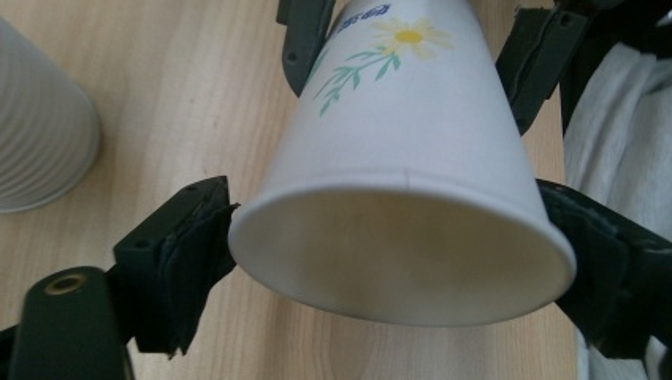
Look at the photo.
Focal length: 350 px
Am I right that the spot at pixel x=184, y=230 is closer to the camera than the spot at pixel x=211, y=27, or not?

yes

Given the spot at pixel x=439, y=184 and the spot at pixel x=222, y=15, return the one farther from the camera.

the spot at pixel x=222, y=15

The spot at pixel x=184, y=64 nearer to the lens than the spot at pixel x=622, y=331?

no

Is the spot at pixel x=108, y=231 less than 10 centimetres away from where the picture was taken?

no

